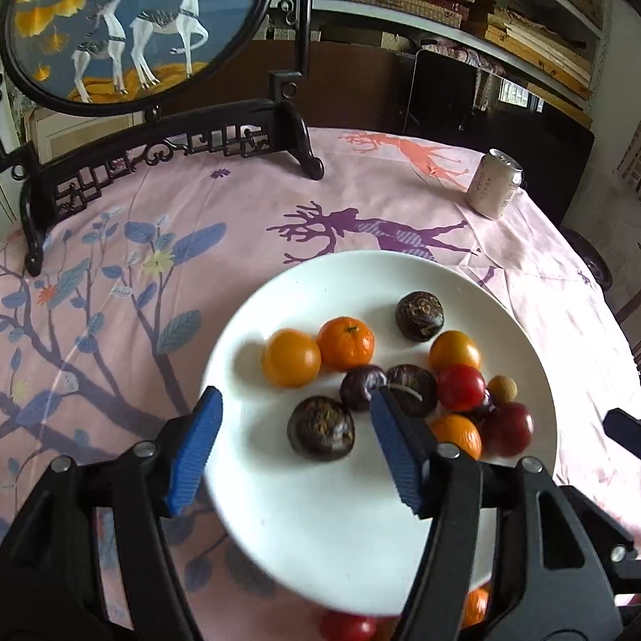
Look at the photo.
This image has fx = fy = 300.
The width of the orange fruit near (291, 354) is 4 cm.
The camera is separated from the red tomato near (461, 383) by 16 cm.
